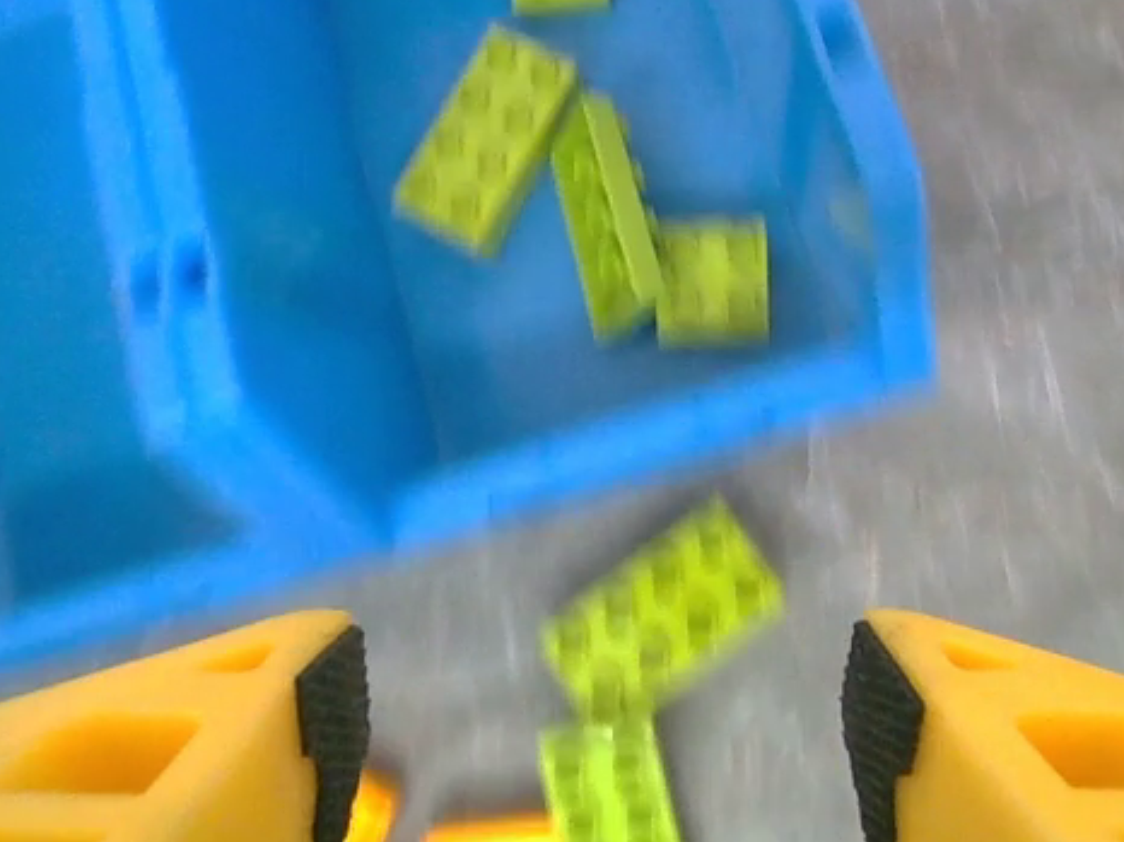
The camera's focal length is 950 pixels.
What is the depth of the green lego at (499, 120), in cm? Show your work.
True size ≈ 6.5 cm
Opposite edges: (438, 232), (541, 46)
Size in the image = sqrt((541 - 438)^2 + (232 - 46)^2) = 213 px
Depth = focal length * true size / size in the image = 950 * 6.5 / 213 = 29.0 cm
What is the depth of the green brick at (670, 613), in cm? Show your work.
True size ≈ 6.5 cm
Opposite edges: (567, 691), (756, 549)
Size in the image = sqrt((756 - 567)^2 + (691 - 549)^2) = 236 px
Depth = focal length * true size / size in the image = 950 * 6.5 / 236 = 26.2 cm
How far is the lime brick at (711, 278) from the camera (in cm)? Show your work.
True size ≈ 3.6 cm
Opposite edges: (710, 219), (714, 342)
Size in the image = sqrt((714 - 710)^2 + (342 - 219)^2) = 123 px
Depth = focal length * true size / size in the image = 950 * 3.6 / 123 = 27.8 cm
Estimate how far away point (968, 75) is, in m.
0.29
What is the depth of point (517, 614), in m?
0.28
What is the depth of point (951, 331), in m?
0.28
